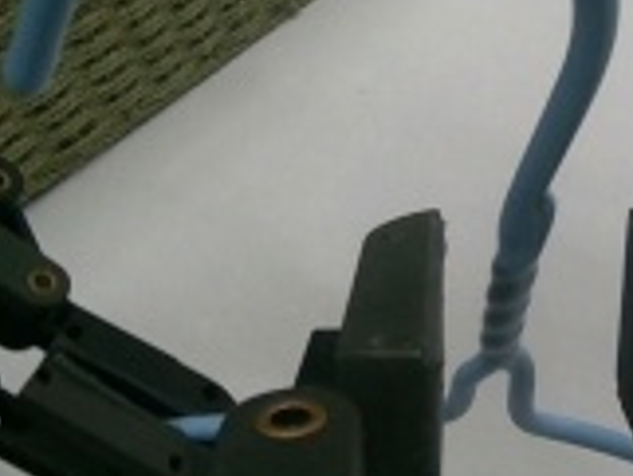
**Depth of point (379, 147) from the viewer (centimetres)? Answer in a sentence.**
Point (379, 147) lies at roughly 36.8 cm from the camera.

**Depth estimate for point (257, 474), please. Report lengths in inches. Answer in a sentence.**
In camera coordinates, point (257, 474) has a depth of 2.6 in.

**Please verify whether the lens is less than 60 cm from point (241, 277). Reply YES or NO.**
YES

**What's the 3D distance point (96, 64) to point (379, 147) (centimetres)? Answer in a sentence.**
Going straight from point (96, 64) to point (379, 147) covers 12.5 cm.

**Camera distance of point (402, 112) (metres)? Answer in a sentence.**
The camera is separated from point (402, 112) by 0.377 m.

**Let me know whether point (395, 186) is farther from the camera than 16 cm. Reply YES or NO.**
YES

